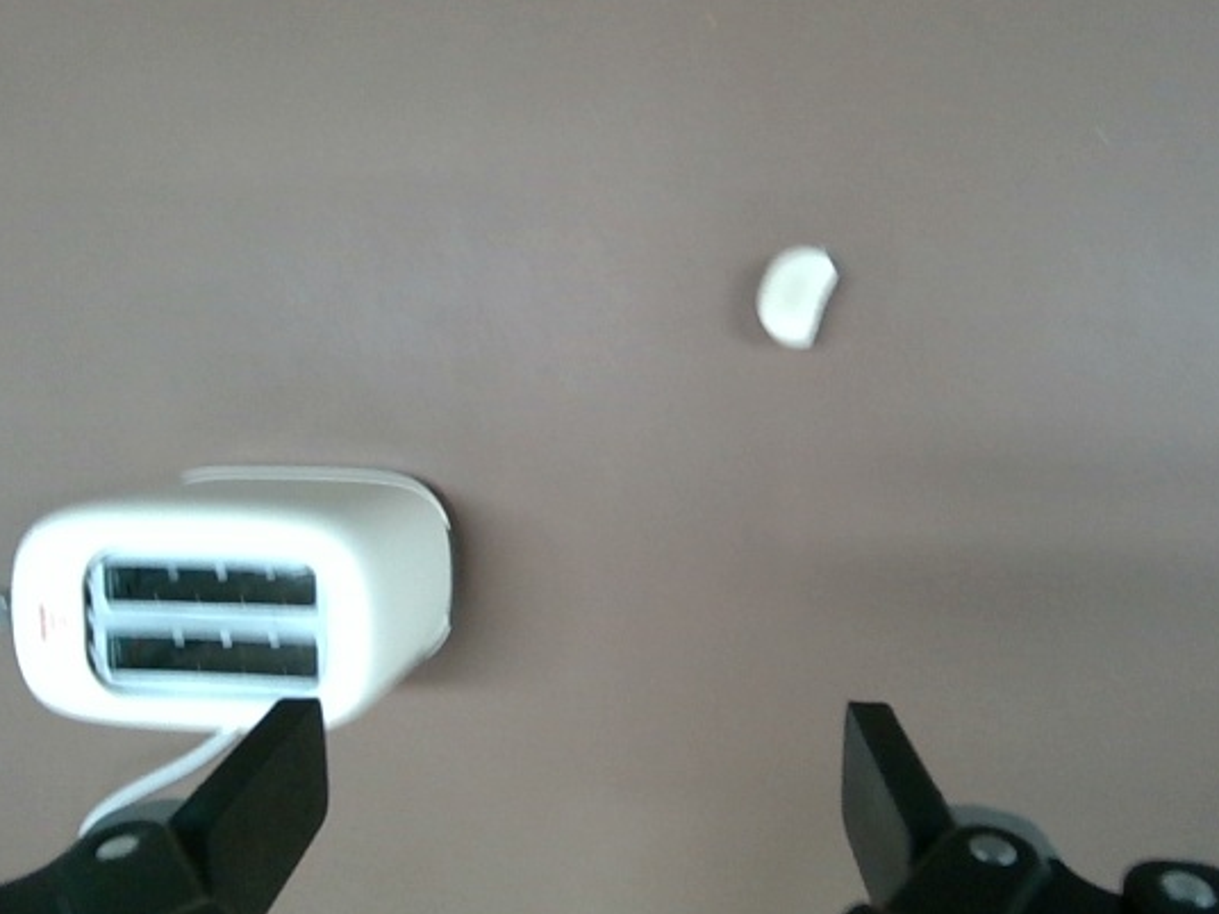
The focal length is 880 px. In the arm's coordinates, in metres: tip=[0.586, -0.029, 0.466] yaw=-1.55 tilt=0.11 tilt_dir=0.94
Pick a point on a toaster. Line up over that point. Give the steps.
Toaster: pixel (226, 603)
Spot straight below the gripper: (685, 494)
Offset right in the image ≈ -0.272 m
Offset up in the image ≈ -0.050 m
Image right, in the arm's axes = (cos(yaw), sin(yaw)) = (cos(-1.55), sin(-1.55)) = (0.021, -1.000)
Image up, in the arm's axes = (-sin(yaw), cos(yaw)) = (1.000, 0.021)
Move = offset right · image right + offset up · image up = -0.272 · (0.021, -1.000) + (-0.050) · (1.000, 0.021) = (-0.056, 0.271) m
Goal = tip + move = (0.586, -0.029) + (-0.056, 0.271) = (0.530, 0.242) m
Distance to move = √((-0.056)² + 0.271²) = 0.277 m
Lined up before the move (within 0.02 m)? 0.277 ≥ 0.02, so no
